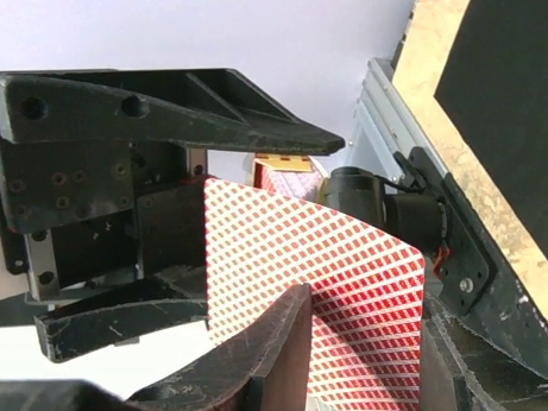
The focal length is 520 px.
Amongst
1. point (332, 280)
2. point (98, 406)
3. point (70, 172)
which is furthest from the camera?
point (70, 172)

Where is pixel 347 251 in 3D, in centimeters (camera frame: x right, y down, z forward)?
(2.0, 1.2, 13.7)

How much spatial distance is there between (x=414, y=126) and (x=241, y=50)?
25.1cm

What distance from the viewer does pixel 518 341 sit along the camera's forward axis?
1.329 feet

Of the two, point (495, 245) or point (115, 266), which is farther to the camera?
point (495, 245)

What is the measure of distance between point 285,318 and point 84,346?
5.85 inches

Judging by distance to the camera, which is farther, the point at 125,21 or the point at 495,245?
the point at 125,21

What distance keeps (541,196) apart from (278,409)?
0.38 m

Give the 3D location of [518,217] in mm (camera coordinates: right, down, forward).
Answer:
(209, 10, 414)

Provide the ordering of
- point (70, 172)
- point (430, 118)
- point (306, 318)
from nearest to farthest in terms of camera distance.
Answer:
1. point (306, 318)
2. point (70, 172)
3. point (430, 118)

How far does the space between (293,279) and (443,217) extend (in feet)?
1.27

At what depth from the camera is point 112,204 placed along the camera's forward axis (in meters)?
0.24

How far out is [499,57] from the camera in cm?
44.6

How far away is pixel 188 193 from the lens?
263 millimetres

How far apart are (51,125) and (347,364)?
0.14m

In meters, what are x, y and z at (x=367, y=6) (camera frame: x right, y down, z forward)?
(0.124, -0.260, 0.675)

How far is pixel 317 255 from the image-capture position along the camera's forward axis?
14.5 centimetres

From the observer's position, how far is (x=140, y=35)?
26.34 inches

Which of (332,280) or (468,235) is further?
(468,235)

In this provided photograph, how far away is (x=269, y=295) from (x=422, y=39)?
1.670 ft

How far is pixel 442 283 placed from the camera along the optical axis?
1.704ft

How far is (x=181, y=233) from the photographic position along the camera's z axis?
0.868ft

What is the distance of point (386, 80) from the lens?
2.239ft
